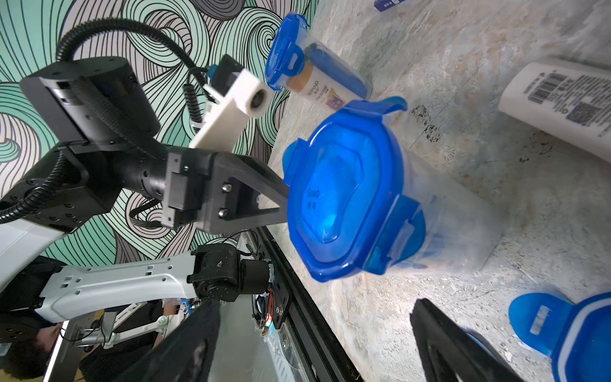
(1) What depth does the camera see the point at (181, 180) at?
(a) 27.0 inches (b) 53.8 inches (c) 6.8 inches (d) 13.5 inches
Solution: c
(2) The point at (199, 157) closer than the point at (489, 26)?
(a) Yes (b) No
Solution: a
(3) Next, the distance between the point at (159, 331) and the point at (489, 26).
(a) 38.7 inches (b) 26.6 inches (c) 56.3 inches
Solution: c
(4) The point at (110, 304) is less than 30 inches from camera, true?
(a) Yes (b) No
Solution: a
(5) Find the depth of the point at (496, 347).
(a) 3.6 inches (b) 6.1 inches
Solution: b
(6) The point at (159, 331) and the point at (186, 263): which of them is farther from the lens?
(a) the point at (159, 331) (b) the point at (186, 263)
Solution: a
